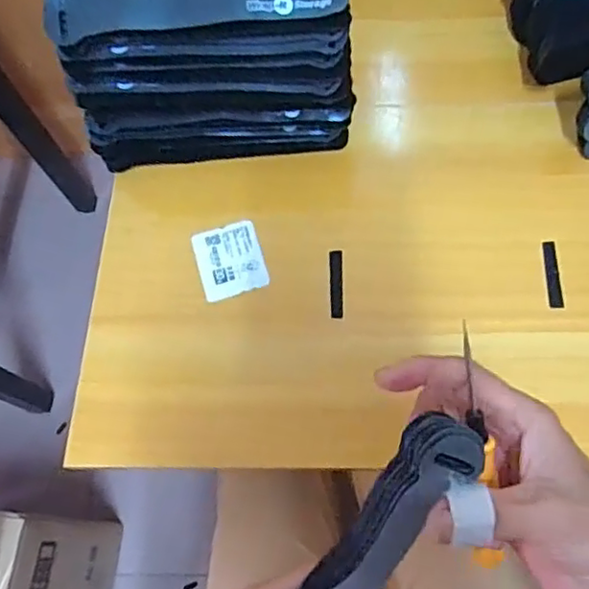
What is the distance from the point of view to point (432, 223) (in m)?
0.48

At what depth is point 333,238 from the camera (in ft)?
1.57

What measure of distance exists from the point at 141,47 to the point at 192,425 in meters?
0.26

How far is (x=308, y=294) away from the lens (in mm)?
461

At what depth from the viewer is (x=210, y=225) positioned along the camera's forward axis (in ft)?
1.63

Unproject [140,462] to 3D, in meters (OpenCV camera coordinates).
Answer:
(-0.103, 0.113, 0.425)

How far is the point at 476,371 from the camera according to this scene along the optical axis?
285 millimetres

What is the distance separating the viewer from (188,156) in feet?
1.66

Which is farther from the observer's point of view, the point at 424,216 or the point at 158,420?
the point at 424,216

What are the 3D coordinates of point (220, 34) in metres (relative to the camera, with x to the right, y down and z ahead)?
(-0.051, -0.180, 0.422)

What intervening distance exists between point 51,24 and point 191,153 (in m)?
0.14

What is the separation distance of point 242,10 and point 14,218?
2.760ft

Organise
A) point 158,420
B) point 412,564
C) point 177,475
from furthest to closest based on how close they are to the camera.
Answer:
point 177,475 > point 412,564 > point 158,420

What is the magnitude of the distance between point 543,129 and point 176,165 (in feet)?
1.01

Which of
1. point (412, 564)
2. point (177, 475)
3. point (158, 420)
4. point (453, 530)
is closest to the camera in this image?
point (453, 530)

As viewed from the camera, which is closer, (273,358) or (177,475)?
(273,358)

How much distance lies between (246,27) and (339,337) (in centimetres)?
22.5

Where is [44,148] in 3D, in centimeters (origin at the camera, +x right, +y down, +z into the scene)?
(-37.8, -22.3, 95.3)

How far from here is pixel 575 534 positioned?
0.25 m

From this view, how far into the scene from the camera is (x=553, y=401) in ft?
1.45

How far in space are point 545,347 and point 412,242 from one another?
12.5 centimetres

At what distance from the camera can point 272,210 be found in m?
0.49

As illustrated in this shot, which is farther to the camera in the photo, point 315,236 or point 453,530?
point 315,236
